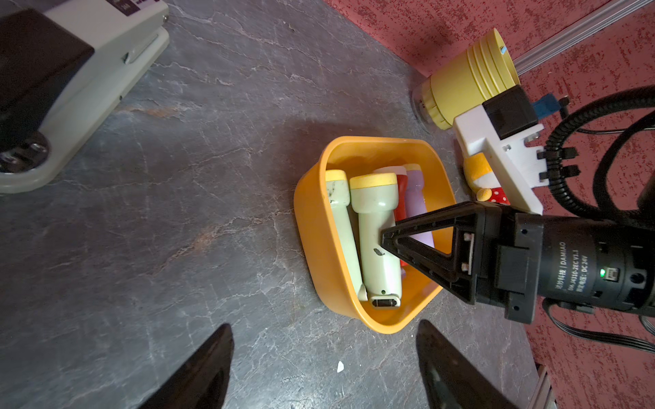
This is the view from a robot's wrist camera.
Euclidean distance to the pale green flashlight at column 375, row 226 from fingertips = 14.3 centimeters
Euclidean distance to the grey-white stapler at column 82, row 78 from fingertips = 17.5 centimeters
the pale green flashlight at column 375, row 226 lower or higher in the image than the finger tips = higher
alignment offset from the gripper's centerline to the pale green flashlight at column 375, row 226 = 5.0 centimeters to the right, 3.4 centimeters down
